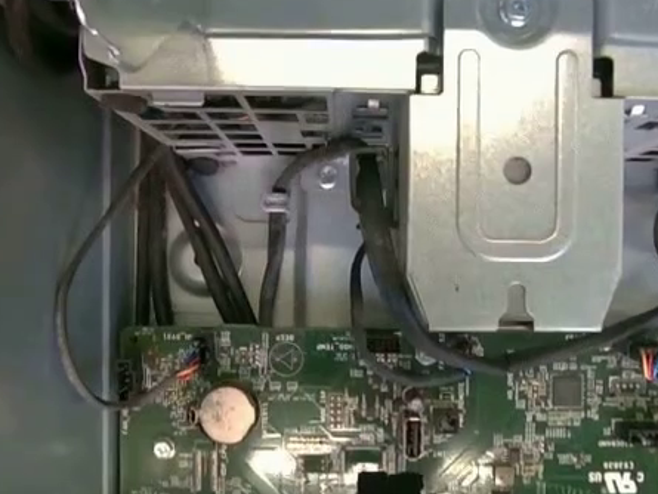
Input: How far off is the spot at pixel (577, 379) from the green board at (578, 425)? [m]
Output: 0.017 meters
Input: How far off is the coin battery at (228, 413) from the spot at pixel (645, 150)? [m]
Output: 0.168 meters
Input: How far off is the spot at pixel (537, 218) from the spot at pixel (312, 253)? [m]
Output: 0.111 meters
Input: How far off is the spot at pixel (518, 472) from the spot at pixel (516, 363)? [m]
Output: 0.045 meters
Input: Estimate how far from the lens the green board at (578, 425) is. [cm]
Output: 20.8 centimeters
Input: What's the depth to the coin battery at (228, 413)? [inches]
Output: 8.1 inches
